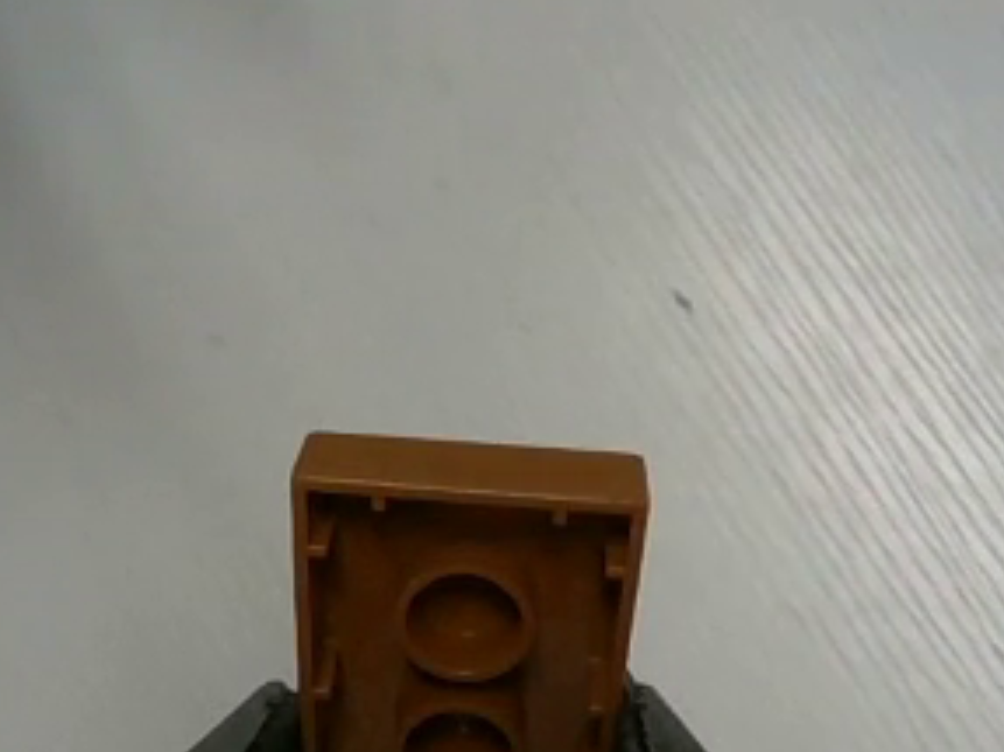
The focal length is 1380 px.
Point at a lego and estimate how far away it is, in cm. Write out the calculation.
Position in the image: (467, 571)
Edges: (301, 704), (615, 724)
Apparent size = √((615 − 301)² + (724 − 704)²) = 315 px
True size ≈ 3.1 cm
Depth = focal length × true size ÷ apparent size = 1380 × 3.1 ÷ 315 = 13.6 cm
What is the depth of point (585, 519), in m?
0.128
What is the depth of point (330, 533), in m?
0.125
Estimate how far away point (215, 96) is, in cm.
32.2
